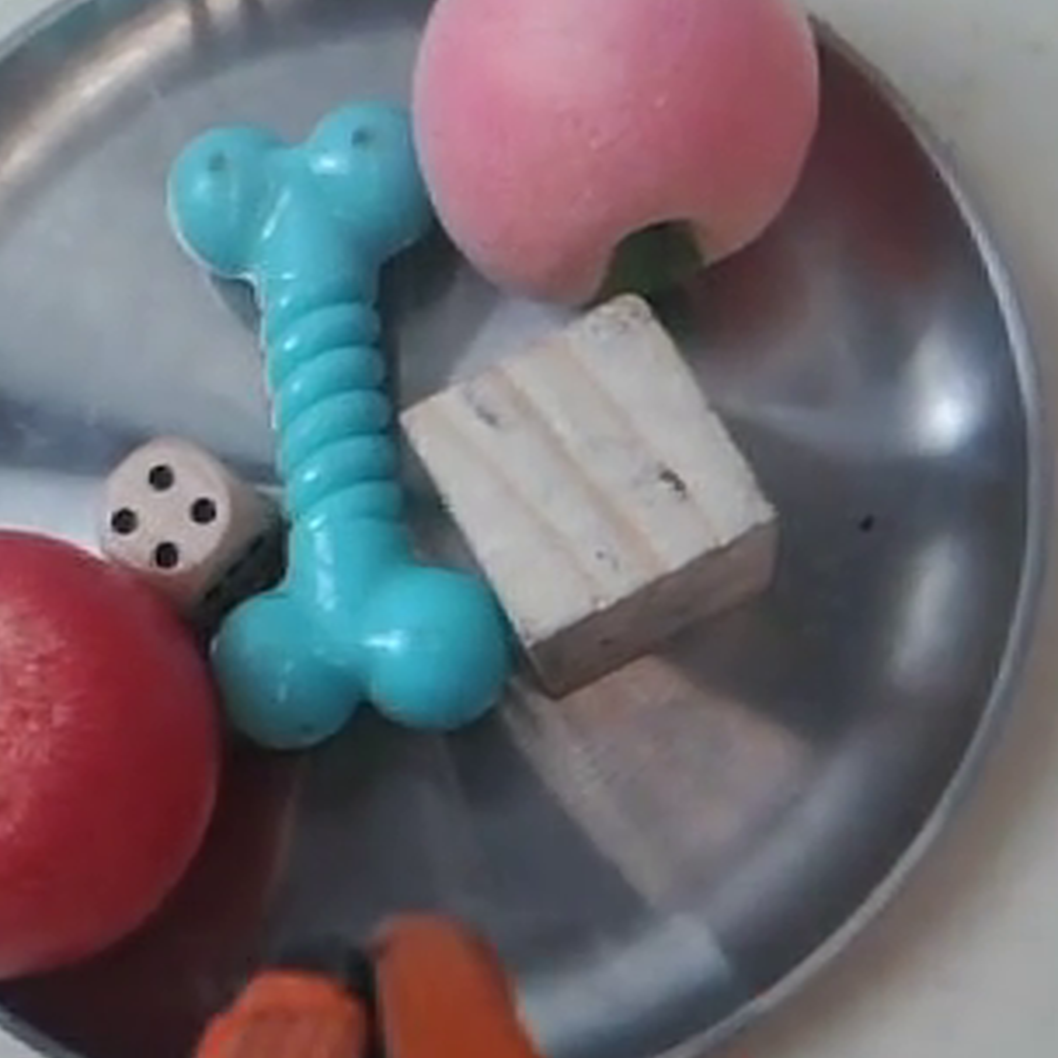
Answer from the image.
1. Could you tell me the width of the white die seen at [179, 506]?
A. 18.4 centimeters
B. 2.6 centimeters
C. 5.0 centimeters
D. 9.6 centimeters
B.
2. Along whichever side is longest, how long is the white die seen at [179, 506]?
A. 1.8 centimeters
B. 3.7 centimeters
B.
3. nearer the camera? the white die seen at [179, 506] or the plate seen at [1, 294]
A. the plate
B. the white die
B.
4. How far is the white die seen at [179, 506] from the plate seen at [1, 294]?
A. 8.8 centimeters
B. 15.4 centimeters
A.
